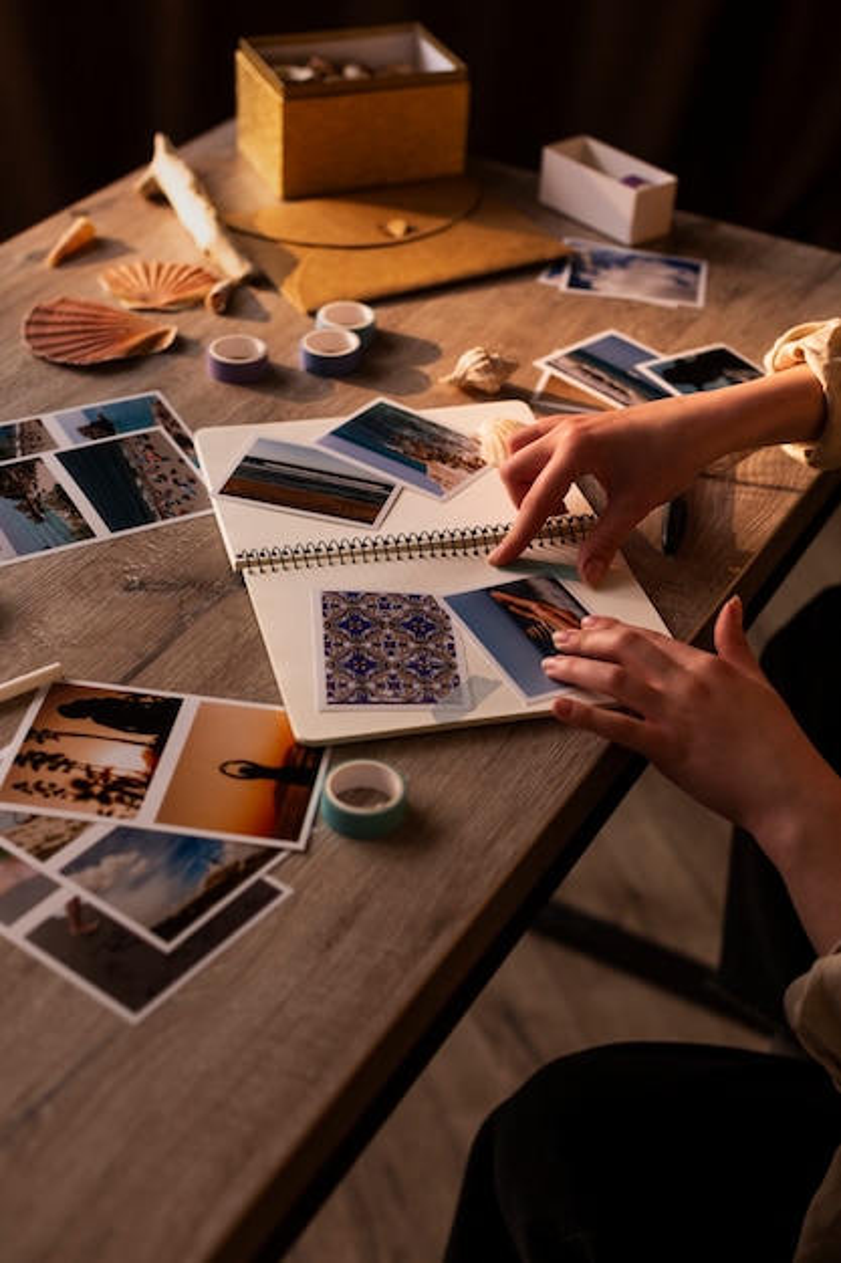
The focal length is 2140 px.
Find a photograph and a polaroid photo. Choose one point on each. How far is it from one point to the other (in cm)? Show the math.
Photograph: at (130, 953), depth ≈ 99.2 cm
Polaroid photo: at (164, 878), depth ≈ 102.2 cm
Gap in the image plane ≈ 3.3 cm
Depth gap = 102.2 − 99.2 = 3.0 cm
Distance = √(gap in the image plane² + depth gap²) = √(3.3² + 3.0²) = 4.5 cm
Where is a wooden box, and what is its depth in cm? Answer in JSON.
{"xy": [351, 109], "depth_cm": 152.5}
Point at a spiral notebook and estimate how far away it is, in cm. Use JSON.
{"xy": [398, 569], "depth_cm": 119.2}
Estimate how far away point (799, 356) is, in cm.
134.7
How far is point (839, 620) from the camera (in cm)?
138.2
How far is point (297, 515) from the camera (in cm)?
122.4
